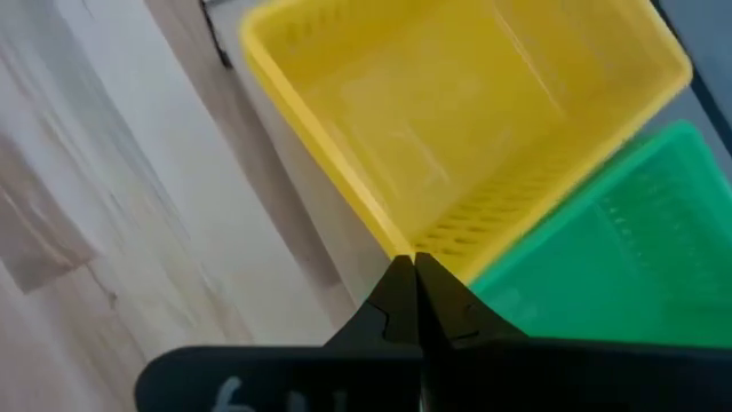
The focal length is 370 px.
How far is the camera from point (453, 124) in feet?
0.715

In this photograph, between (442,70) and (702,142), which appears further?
(442,70)

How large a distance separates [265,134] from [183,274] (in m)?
0.096

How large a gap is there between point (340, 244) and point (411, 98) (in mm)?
97

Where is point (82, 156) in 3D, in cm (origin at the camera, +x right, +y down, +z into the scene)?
(-16.4, -2.9, 20.9)

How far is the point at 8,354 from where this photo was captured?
19.3 centimetres

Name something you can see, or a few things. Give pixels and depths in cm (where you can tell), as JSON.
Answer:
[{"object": "green basket", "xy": [606, 252]}, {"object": "yellow basket", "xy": [458, 126], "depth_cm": 21.8}]

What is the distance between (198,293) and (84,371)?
0.228 feet

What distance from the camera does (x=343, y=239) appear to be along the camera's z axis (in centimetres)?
23.4

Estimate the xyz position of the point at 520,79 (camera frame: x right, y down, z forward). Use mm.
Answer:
(91, -78, 225)

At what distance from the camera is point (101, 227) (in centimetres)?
20.7

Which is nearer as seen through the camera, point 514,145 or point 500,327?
point 500,327

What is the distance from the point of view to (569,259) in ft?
0.683

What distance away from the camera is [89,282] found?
0.668 ft

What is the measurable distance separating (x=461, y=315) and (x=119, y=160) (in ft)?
0.728

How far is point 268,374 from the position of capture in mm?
35

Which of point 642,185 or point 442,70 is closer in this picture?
point 642,185

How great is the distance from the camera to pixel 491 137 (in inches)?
8.66
